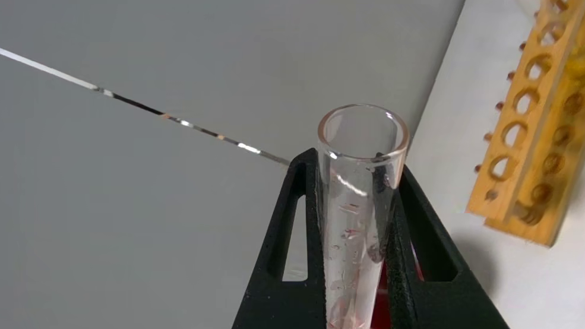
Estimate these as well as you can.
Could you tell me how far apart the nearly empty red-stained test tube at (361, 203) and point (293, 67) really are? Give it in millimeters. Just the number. 354
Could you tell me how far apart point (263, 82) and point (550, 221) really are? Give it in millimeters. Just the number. 311
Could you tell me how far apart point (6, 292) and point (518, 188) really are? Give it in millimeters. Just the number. 450
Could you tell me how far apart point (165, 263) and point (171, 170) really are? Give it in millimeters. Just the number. 100
